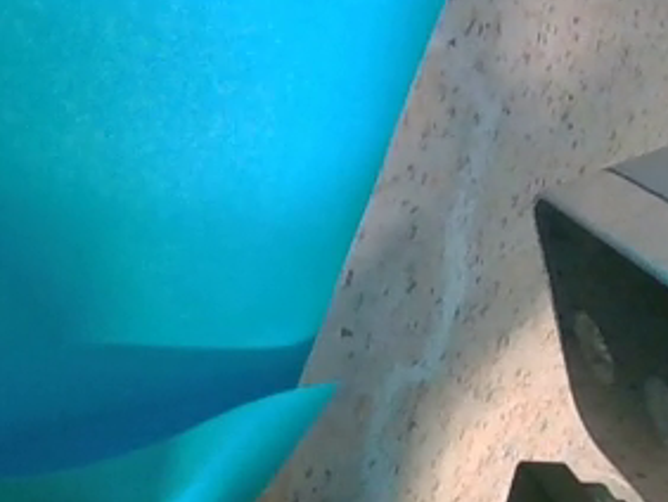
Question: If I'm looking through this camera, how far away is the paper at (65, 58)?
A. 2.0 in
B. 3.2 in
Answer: B.

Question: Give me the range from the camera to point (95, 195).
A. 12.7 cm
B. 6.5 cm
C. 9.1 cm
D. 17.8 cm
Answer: C.

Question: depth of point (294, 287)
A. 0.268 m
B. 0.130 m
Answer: B.

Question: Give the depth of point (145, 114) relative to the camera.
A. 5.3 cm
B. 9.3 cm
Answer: B.

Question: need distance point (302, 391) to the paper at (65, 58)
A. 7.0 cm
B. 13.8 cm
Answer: A.

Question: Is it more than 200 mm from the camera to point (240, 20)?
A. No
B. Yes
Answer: A.

